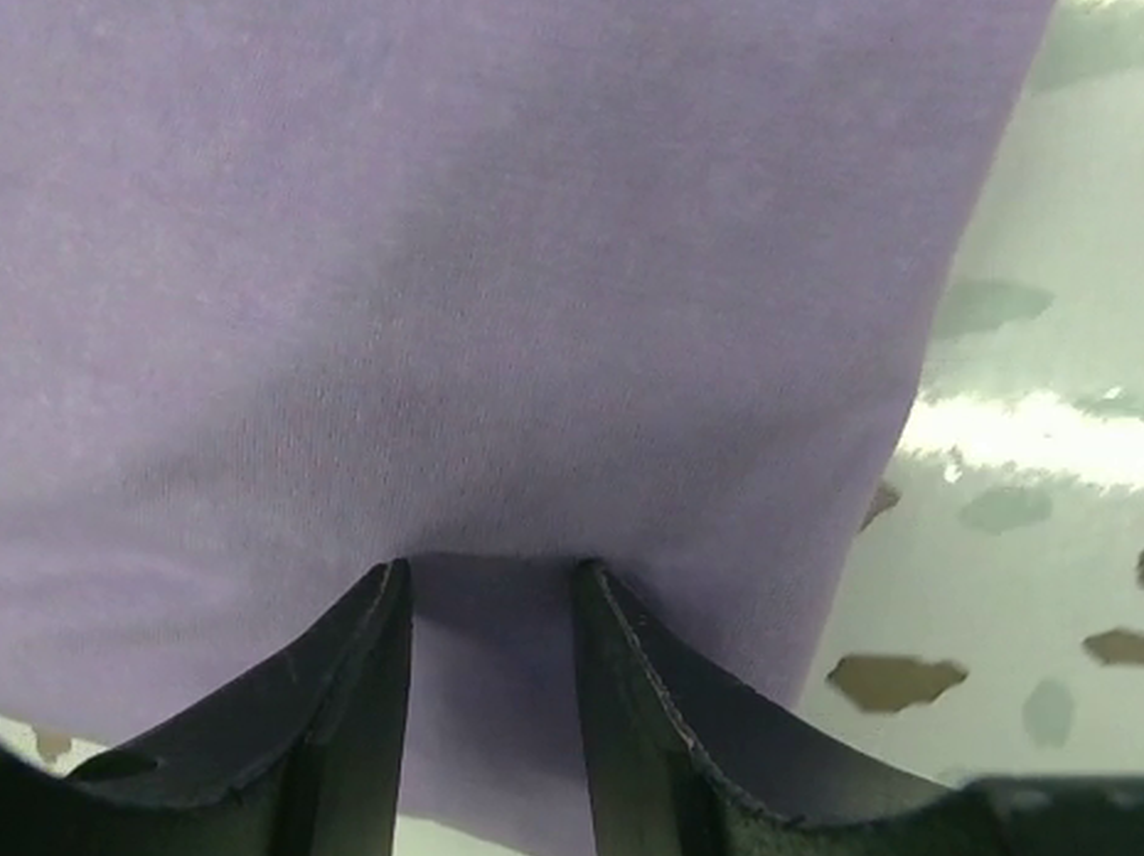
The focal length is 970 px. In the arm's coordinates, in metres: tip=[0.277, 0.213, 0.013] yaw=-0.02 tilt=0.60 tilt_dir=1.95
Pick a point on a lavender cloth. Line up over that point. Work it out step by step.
Lavender cloth: pixel (193, 247)
Where the gripper would land: (491, 587)
Offset right in the image ~ -0.045 m
Offset up in the image ~ 0.051 m
Image right, in the arm's axes = (cos(yaw), sin(yaw)) = (cos(-0.02), sin(-0.02)) = (1.000, -0.020)
Image up, in the arm's axes = (-sin(yaw), cos(yaw)) = (0.020, 1.000)
Move = offset right * image right + offset up * image up = -0.045 * (1.000, -0.020) + 0.051 * (0.020, 1.000) = (-0.044, 0.052) m
Target = tip + move = (0.277, 0.213) + (-0.044, 0.052) = (0.233, 0.265) m
Distance to move = sqrt((-0.044)**2 + 0.052**2) = 0.068 m
Lined up to begin with (within 0.02 m)? 0.068 >= 0.02, so no
